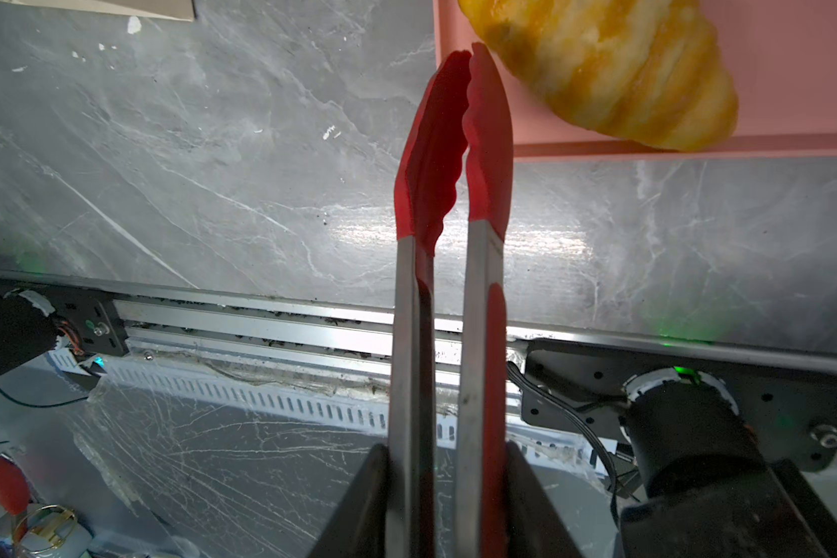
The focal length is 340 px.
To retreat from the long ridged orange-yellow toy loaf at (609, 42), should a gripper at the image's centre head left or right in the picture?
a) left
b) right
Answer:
a)
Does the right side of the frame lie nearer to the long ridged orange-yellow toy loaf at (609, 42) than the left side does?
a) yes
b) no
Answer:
a)
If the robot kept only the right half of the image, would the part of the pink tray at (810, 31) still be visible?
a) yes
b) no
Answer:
a)
